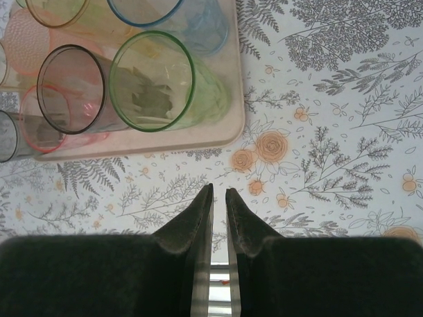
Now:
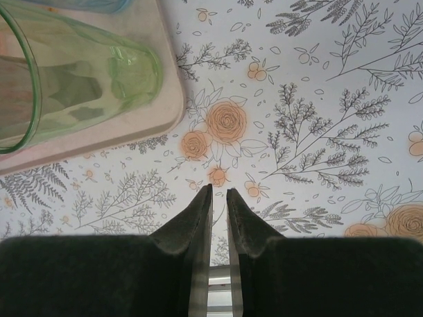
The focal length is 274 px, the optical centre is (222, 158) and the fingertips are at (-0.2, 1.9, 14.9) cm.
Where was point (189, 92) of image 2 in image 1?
[247, 120]
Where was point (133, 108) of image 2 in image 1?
[200, 125]
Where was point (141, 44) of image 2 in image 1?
[219, 80]
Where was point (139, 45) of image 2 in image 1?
[220, 81]
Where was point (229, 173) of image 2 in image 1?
[266, 186]
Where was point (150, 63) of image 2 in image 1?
[222, 94]
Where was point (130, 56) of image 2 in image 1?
[209, 86]
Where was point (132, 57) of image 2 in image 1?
[210, 86]
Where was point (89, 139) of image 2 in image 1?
[154, 143]
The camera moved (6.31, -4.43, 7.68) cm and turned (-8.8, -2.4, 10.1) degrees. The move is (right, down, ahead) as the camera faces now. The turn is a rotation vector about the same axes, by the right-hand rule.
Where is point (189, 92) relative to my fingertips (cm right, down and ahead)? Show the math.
In image 1: (247, 120)
Lens distortion: small
Without the rotation = (247, 120) rotated by (8.8, 2.4, -10.1) degrees = (249, 71)
Disparity in x = 249 - 189 = 60 px
Pixels from centre = 249 - 222 = 27 px
Depth = (focal length · move right - pixels from centre · move ahead) / disparity = (274 · 6.31 - 27 · 7.68) / 60 = (1728.94 - 207.36) / 60 = 1521.58 / 60 = 25.4 cm
Right of the camera = (x - centre x) · depth / focal length = (189 - 222) · 25.4 / 274 = -3.1 cm
Down from the camera = (y - centre y) · depth / focal length = (92 - 158) · 25.4 / 274 = -6.1 cm
From the fingertips = (right, down, depth) - fingertips = (-3.1, -6.1, 25.4) - (-0.2, 1.9, 14.9) = (-2.9, -8.0, 10.5) cm
Would the fingertips close on that exact spot? no
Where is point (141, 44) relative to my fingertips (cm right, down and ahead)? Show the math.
In image 1: (219, 80)
Lens distortion: small
Without the rotation = (219, 80) rotated by (8.8, 2.4, -10.1) degrees = (212, 33)
Disparity in x = 212 - 141 = 71 px
Pixels from centre = 212 - 222 = -10 px
Depth = (focal length · move right - pixels from centre · move ahead) / disparity = (274 · 6.31 - (-10) · 7.68) / 71 = (1728.94 - (-76.8)) / 71 = 1805.74 / 71 = 25.4 cm
Right of the camera = (x - centre x) · depth / focal length = (141 - 222) · 25.4 / 274 = -7.5 cm
Down from the camera = (y - centre y) · depth / focal length = (44 - 158) · 25.4 / 274 = -10.6 cm
From the fingertips = (right, down, depth) - fingertips = (-7.5, -10.6, 25.4) - (-0.2, 1.9, 14.9) = (-7.3, -12.5, 10.5) cm
Would the fingertips close on that exact spot? no
